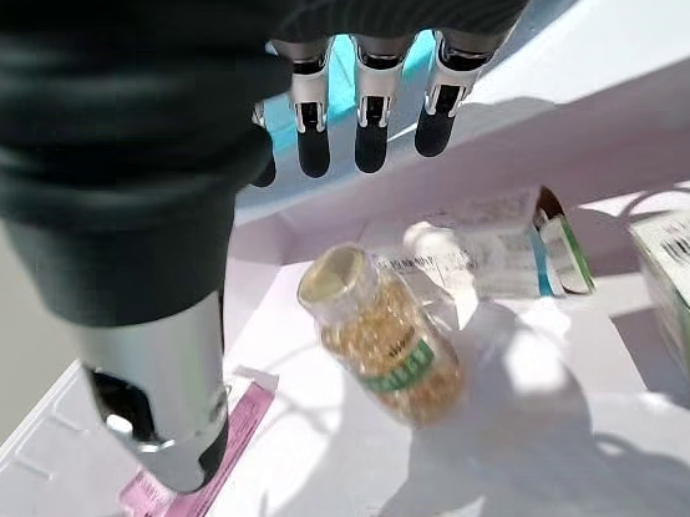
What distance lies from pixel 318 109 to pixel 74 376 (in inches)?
11.44

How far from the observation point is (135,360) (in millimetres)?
65

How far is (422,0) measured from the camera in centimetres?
6.9

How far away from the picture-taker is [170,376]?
69 mm

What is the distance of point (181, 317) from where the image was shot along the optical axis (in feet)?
0.21

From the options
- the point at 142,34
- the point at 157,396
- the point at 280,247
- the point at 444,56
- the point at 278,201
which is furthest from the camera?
the point at 280,247

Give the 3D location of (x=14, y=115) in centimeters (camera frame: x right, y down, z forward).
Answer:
(-3.6, -1.6, 4.2)

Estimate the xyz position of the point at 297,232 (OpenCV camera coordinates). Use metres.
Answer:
(-0.056, -0.030, 0.441)

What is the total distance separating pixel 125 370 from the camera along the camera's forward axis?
0.07 meters

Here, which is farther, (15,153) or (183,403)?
(183,403)

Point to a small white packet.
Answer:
(505,258)

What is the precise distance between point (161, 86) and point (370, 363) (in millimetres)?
160

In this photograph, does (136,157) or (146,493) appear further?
(146,493)

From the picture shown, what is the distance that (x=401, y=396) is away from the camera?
19.7 cm

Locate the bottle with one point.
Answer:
(385,343)

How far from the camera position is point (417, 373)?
194mm

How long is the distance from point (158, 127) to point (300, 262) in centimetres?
36.6

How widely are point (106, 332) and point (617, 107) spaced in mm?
309

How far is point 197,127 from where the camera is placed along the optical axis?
0.05 meters
